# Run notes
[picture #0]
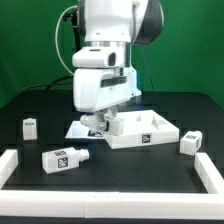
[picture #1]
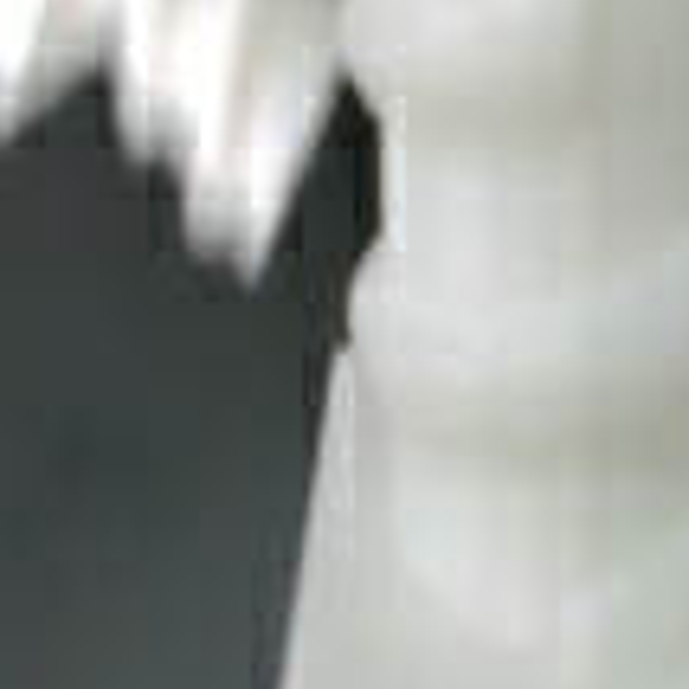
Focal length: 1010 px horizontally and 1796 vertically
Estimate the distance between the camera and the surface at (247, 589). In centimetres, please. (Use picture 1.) ~15.4 cm
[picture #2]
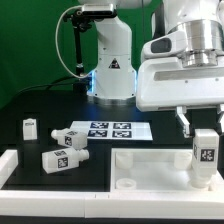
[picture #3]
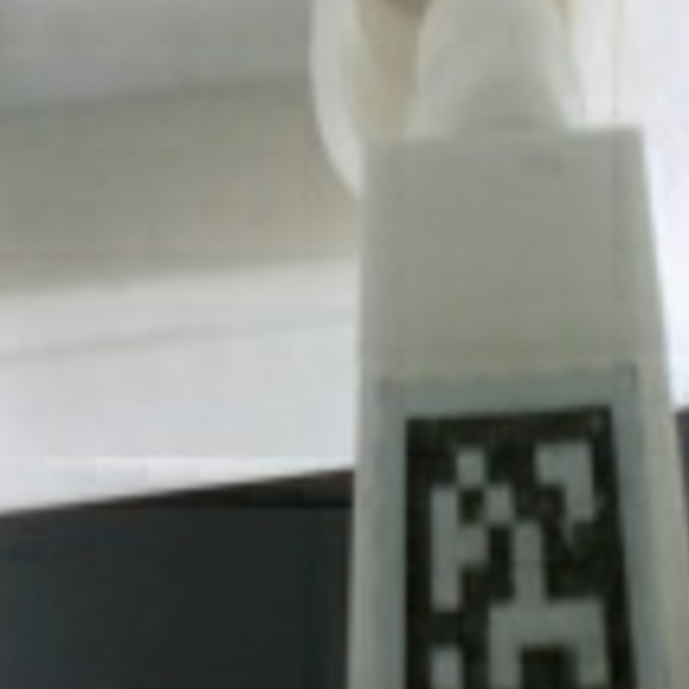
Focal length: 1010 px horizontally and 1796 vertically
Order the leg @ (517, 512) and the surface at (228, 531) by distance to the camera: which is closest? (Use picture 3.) The leg @ (517, 512)
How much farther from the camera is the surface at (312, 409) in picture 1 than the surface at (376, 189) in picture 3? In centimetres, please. 5.4 cm
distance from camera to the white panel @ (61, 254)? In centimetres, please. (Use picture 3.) ~16.3 cm
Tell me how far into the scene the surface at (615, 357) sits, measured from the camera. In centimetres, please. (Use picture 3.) ~8.5 cm
